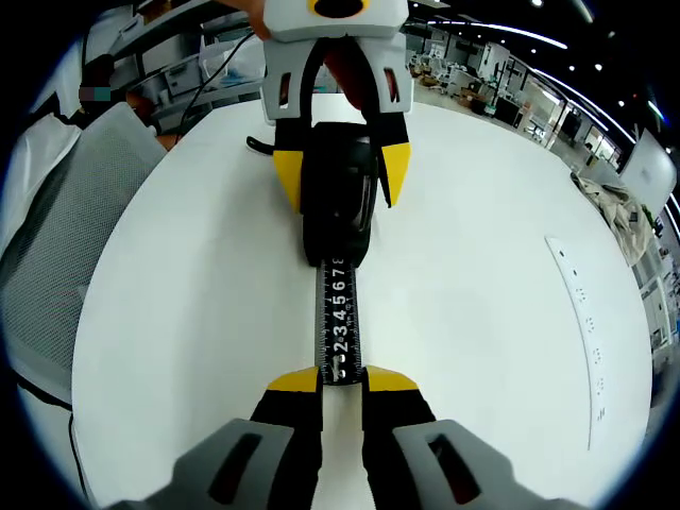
distance camera to the spot at x=445, y=96: 332.5 centimeters
est. distance the spot at x=254, y=387 to the spot at x=334, y=385: 5.0 centimeters
distance from camera to the spot at x=239, y=362: 12.4 centimeters
sensor-to-spot at x=336, y=455 distance: 9.6 centimeters
depth order the spot at x=254, y=387 vs the spot at x=326, y=454 - farther: the spot at x=254, y=387
